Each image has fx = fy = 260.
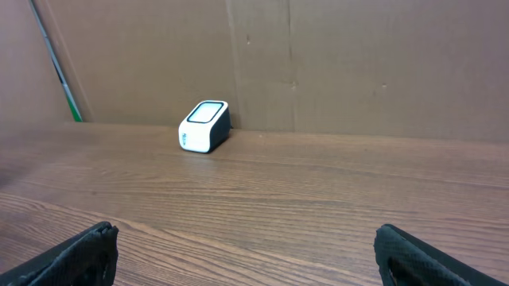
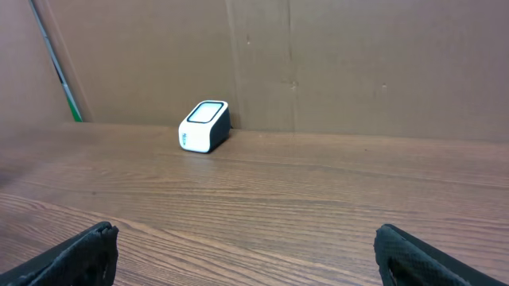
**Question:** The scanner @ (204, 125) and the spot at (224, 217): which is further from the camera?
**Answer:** scanner @ (204, 125)

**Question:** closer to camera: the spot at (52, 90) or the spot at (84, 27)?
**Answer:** spot at (84, 27)

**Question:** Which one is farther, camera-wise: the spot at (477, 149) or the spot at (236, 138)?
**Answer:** spot at (236, 138)

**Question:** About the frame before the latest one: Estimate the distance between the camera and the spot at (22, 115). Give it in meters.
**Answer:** 0.885

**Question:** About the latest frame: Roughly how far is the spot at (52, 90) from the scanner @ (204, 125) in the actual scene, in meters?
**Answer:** 0.761

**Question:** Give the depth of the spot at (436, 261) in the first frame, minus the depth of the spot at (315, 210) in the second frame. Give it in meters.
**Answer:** -0.314

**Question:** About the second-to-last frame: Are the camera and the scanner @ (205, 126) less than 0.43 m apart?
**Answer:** nope

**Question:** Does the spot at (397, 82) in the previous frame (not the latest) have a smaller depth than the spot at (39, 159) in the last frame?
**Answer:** yep

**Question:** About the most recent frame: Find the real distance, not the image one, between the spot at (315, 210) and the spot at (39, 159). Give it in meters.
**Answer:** 0.709

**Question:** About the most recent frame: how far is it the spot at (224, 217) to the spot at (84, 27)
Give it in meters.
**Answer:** 0.795

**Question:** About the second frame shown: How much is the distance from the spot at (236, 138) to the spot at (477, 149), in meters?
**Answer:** 0.501

